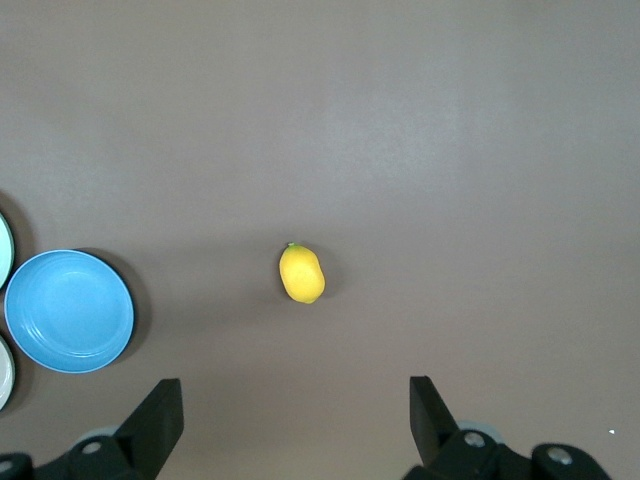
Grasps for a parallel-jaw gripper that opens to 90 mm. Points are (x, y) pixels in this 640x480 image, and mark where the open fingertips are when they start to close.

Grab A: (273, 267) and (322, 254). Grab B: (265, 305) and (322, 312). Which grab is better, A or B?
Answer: A

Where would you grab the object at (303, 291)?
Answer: [[277, 281], [326, 262]]

